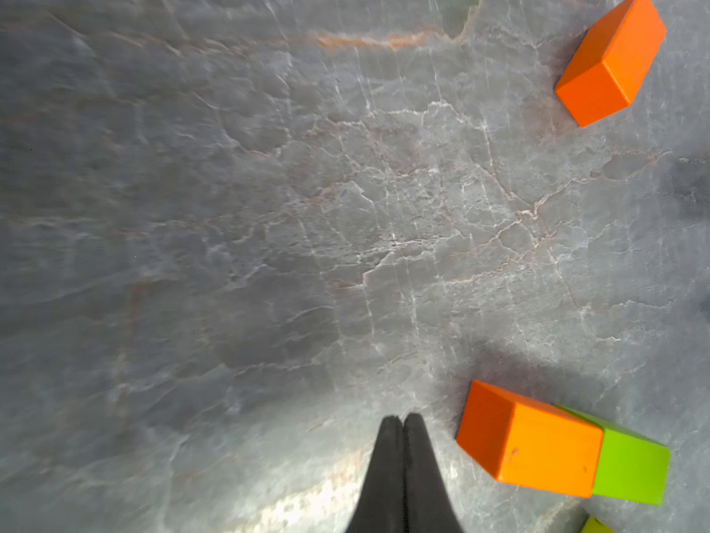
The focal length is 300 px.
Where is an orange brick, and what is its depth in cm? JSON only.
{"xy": [530, 445], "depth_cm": 12.5}
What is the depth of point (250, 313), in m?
0.112
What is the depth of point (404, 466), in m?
0.076
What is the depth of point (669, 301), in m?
0.218
